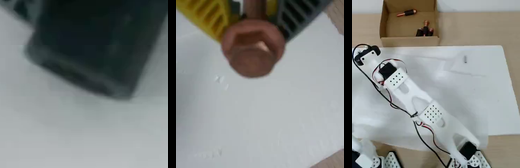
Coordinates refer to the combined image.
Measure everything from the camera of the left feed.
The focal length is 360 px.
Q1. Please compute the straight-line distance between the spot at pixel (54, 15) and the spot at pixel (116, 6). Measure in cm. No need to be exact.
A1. 2 centimeters

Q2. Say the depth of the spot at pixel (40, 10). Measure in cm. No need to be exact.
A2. 11 centimeters

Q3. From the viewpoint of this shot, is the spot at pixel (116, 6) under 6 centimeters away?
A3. No

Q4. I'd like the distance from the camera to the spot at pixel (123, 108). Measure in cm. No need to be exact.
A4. 13 centimeters

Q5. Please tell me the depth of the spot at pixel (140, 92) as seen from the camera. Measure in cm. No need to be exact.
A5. 13 centimeters

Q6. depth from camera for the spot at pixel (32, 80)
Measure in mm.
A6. 136 millimeters

